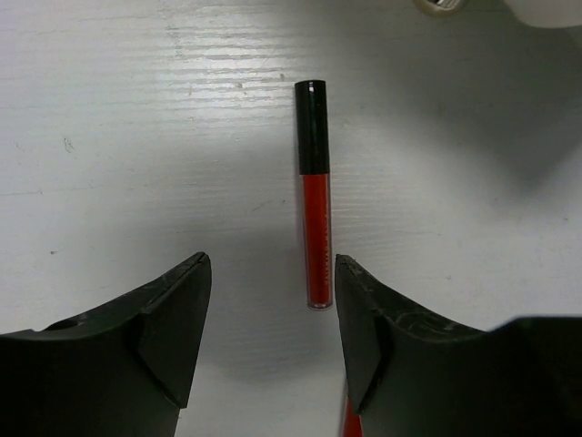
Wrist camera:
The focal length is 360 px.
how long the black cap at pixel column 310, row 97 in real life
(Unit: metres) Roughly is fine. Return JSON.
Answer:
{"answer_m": 0.04}
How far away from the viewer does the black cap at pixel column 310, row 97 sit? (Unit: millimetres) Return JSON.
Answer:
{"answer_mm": 147}
